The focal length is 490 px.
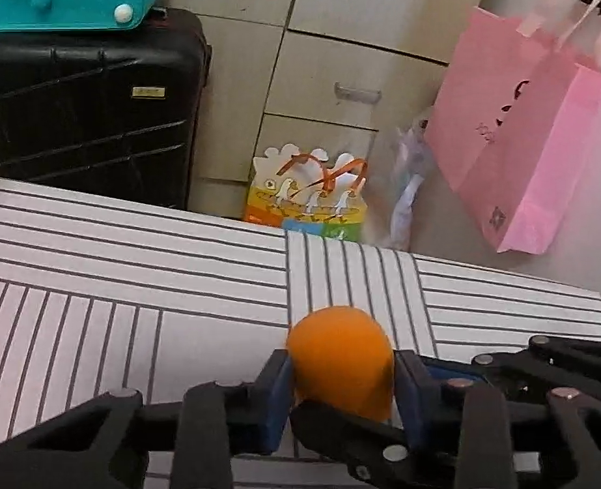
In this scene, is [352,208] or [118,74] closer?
[118,74]

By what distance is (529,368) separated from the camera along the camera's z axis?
156mm

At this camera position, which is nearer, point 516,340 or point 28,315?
point 28,315

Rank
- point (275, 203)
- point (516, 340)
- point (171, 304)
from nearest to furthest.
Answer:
point (171, 304) → point (516, 340) → point (275, 203)

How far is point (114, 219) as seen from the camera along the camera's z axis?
22.4 centimetres

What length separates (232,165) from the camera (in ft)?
3.42

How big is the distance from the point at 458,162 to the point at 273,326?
1.873 ft

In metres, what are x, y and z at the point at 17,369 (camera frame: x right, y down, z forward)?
(-0.110, 0.047, 0.160)

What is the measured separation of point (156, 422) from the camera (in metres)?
0.09

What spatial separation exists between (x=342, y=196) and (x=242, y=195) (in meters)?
0.25

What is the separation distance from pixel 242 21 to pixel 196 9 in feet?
0.28

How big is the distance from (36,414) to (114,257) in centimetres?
8.1

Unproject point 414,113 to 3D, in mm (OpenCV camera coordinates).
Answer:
(240, -280, 993)

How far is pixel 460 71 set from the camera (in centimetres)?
70.1

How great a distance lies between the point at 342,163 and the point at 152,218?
0.81 metres

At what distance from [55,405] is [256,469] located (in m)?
0.08

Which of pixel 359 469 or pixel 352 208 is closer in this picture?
pixel 359 469

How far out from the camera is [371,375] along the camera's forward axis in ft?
0.51

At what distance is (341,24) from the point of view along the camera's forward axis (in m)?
0.83

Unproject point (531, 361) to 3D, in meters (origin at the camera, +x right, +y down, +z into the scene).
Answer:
(0.084, 0.043, 0.160)

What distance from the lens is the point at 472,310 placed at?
246 mm

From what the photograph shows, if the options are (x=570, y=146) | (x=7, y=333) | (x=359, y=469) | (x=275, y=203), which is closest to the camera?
(x=359, y=469)

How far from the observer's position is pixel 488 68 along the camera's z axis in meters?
0.64
